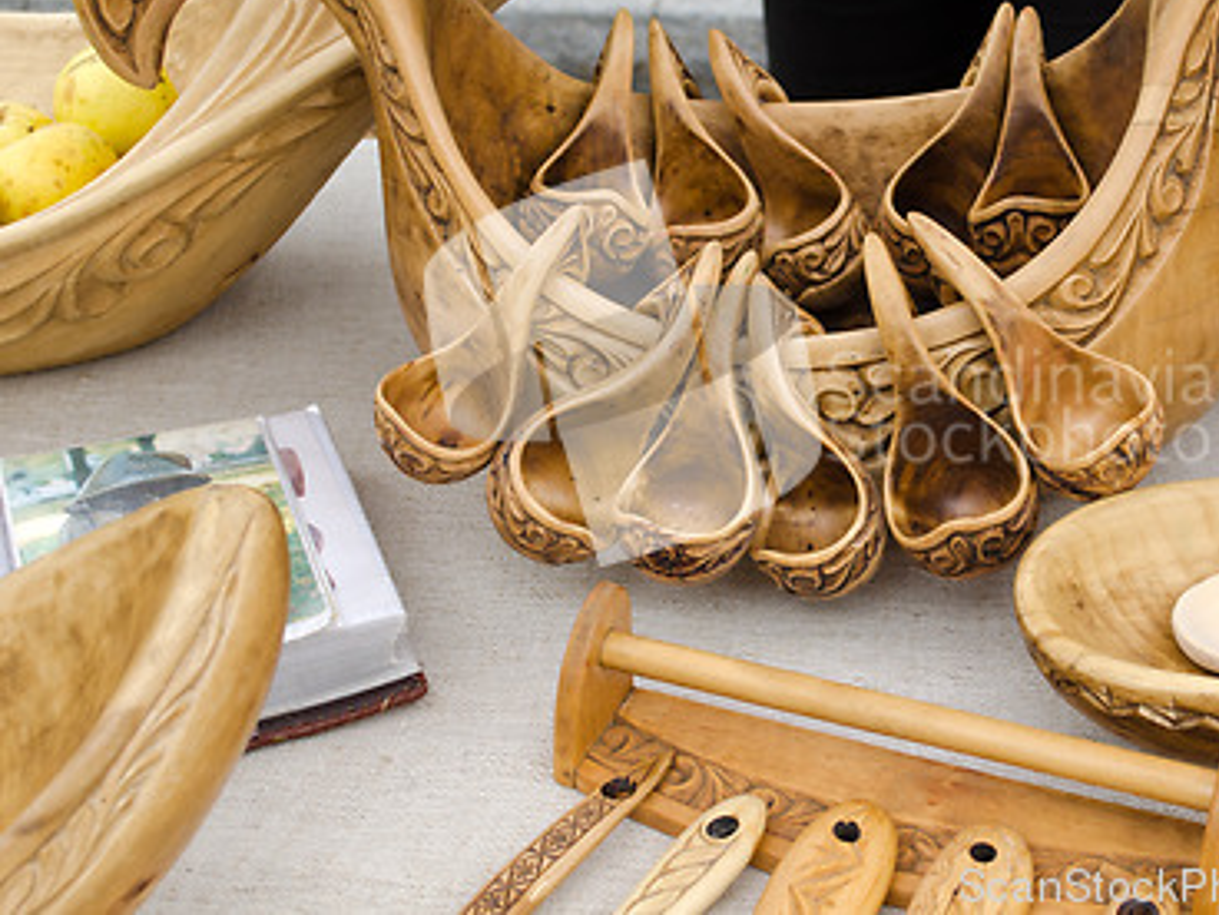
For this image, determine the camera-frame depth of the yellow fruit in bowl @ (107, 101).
Measured from the camera, the yellow fruit in bowl @ (107, 101) is 56.4 inches away.
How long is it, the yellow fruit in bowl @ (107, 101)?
The length of the yellow fruit in bowl @ (107, 101) is about 2.6 inches.
